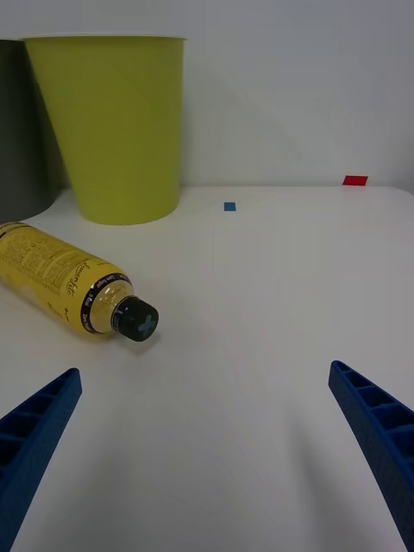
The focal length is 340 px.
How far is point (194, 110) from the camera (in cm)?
56.8
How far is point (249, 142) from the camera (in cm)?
59.9
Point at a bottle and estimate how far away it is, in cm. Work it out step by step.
Position in the image: (81, 290)
Endpoints: (57, 317), (89, 253)
Size in pixels = √((89 − 57)² + (317 − 253)²) = 72 px
True size ≈ 6.0 cm
Depth = focal length × true size / size in pixels = 340 × 6.0 / 72 = 28.3 cm
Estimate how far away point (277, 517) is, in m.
0.18
